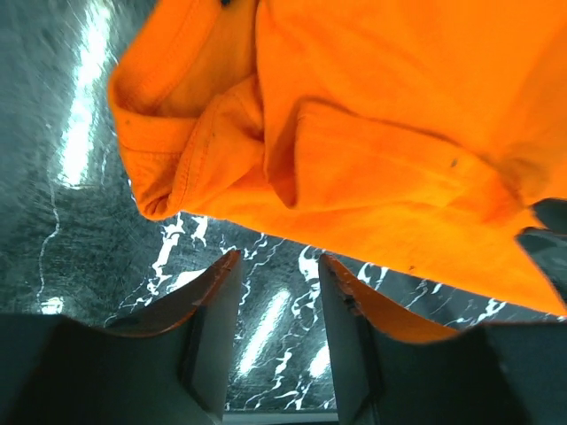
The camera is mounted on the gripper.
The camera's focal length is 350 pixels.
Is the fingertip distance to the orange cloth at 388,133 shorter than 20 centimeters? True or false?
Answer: true
